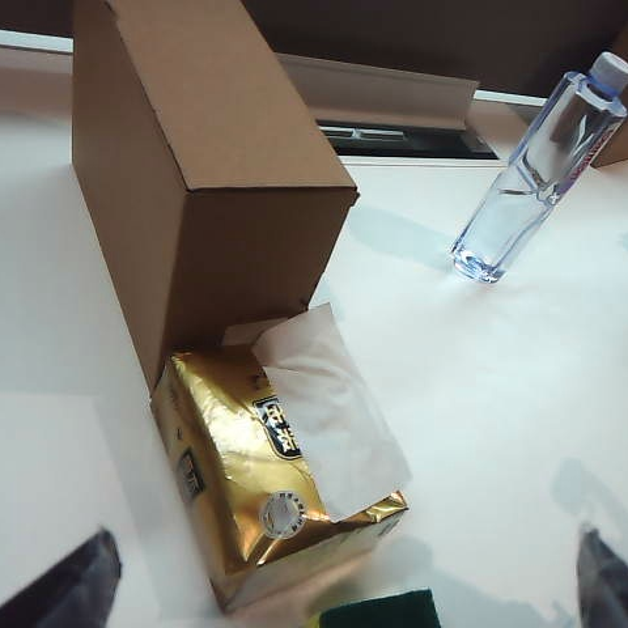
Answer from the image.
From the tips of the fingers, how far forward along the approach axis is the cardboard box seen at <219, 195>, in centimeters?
20.2 centimeters
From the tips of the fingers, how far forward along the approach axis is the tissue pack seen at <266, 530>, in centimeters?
14.2 centimeters
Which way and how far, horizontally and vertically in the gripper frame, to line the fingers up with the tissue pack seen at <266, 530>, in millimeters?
Left by 61 millimeters / down by 158 millimeters
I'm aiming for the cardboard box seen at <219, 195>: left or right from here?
Left
